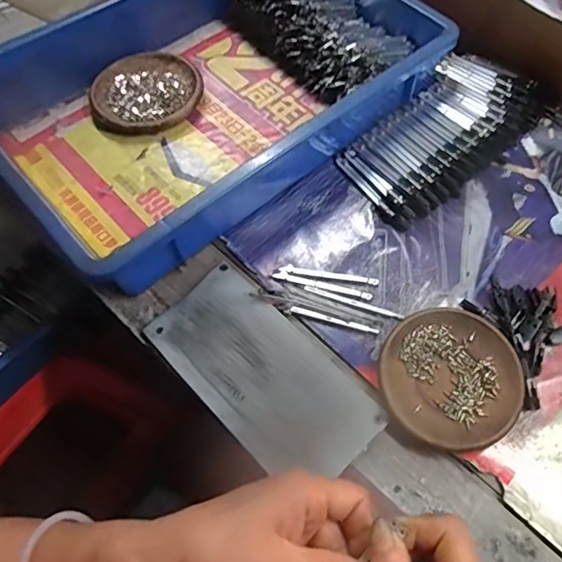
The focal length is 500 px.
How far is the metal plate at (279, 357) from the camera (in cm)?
41.3
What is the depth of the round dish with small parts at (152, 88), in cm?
55.1
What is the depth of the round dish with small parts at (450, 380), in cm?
41.5
